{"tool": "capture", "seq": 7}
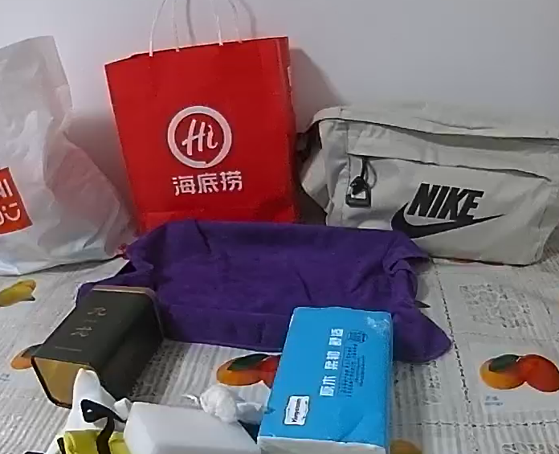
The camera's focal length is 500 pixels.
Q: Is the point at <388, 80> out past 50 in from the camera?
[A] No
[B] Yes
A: A
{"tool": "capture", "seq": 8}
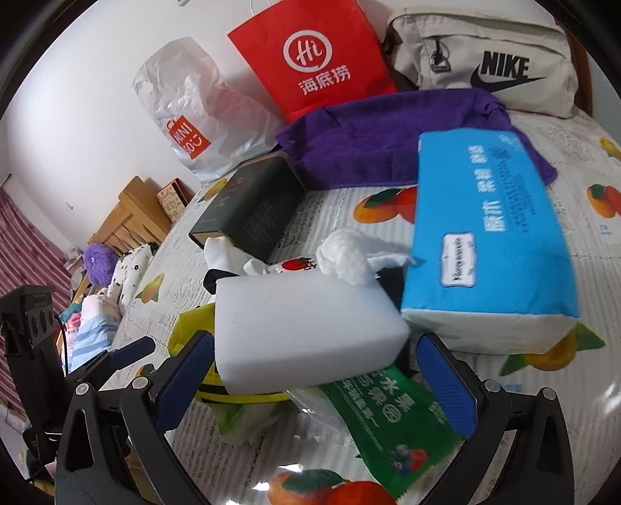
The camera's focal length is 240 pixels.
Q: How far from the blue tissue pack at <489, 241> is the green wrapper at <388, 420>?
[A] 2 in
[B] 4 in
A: B
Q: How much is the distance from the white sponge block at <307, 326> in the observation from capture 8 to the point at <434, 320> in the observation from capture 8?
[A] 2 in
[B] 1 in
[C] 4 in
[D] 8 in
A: A
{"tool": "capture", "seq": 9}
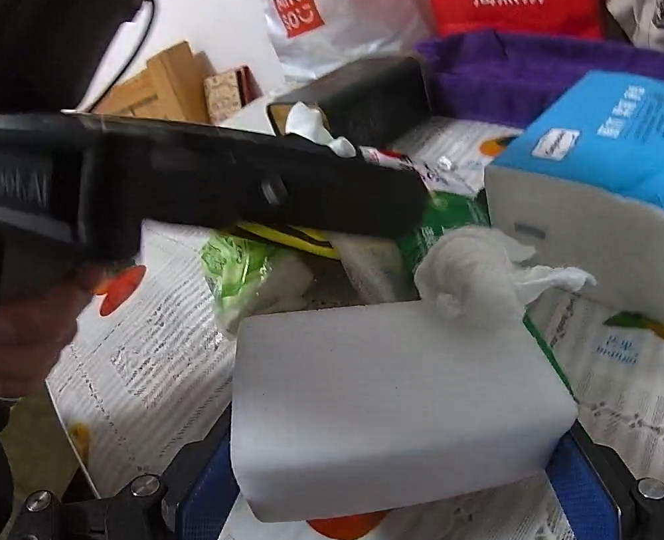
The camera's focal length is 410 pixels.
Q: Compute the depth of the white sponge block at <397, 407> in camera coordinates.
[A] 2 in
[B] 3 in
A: B
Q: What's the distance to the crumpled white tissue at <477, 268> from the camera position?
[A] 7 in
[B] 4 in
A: B
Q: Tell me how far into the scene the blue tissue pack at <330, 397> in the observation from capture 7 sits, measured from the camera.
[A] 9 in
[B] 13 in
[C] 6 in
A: B
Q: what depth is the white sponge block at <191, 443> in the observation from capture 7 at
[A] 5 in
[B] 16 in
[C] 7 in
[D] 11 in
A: D
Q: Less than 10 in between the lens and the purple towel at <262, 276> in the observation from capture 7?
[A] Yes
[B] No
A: B
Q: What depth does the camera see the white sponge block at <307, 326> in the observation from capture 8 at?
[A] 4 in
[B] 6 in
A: A
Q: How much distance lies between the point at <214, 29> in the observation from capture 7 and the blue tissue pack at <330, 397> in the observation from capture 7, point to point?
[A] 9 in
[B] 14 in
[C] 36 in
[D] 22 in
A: D
